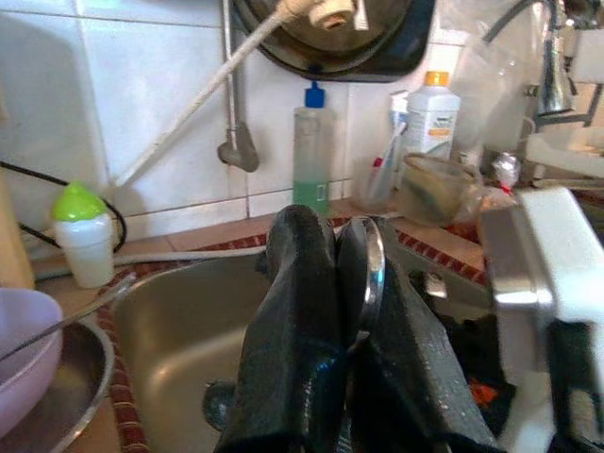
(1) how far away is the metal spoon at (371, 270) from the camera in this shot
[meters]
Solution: approx. 0.068 meters
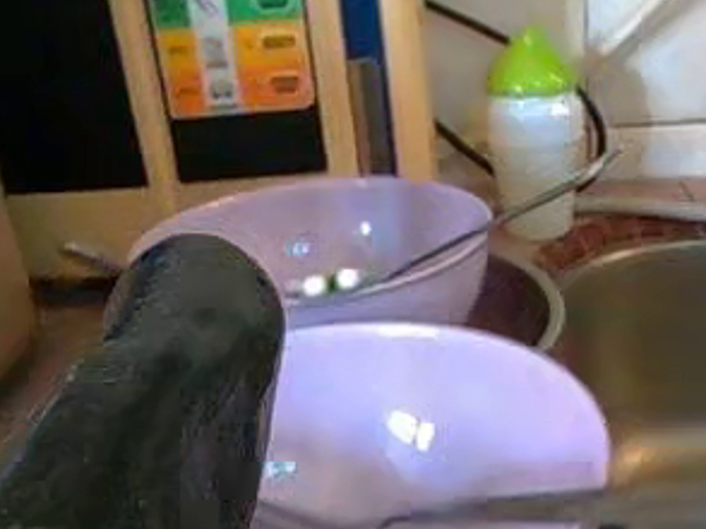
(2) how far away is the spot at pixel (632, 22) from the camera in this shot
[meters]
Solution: approx. 0.583 meters
